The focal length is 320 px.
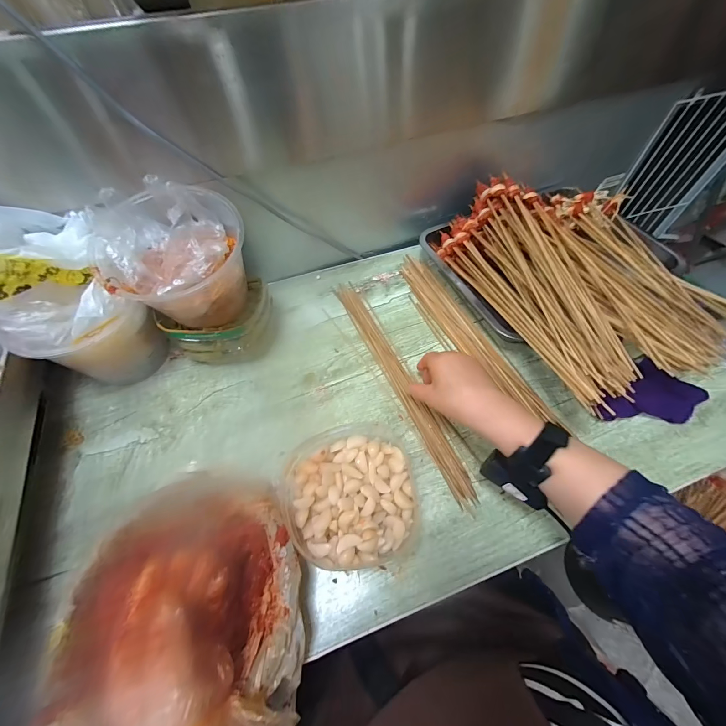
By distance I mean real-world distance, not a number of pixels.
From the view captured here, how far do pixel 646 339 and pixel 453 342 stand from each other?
0.248m

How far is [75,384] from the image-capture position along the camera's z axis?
19.66 inches

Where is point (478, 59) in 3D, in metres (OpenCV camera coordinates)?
(0.492, -1.294, 1.358)

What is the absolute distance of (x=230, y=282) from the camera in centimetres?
40.9

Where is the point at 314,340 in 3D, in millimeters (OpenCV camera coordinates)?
(-81, -38, 537)

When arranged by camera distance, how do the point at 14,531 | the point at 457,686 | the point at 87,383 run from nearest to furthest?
the point at 457,686 < the point at 14,531 < the point at 87,383

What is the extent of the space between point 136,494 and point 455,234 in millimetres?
631

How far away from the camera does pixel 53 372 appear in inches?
18.95

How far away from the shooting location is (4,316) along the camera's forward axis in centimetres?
34.4

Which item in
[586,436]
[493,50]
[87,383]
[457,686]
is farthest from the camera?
[493,50]

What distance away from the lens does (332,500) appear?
36.9 cm

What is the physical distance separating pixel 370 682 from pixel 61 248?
0.568 meters

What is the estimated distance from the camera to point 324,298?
1.913ft

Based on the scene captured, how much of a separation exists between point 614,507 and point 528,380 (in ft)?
0.806

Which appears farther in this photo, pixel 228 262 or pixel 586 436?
pixel 586 436

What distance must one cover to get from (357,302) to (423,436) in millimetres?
265

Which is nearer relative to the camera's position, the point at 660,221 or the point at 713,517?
the point at 713,517

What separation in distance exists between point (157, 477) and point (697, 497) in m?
0.912

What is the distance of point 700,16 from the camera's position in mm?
1106

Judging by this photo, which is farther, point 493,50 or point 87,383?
point 493,50

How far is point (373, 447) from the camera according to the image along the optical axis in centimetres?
38.5

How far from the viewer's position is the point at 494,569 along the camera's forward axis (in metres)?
0.362

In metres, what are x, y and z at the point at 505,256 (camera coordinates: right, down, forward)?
(0.238, -0.179, 0.534)
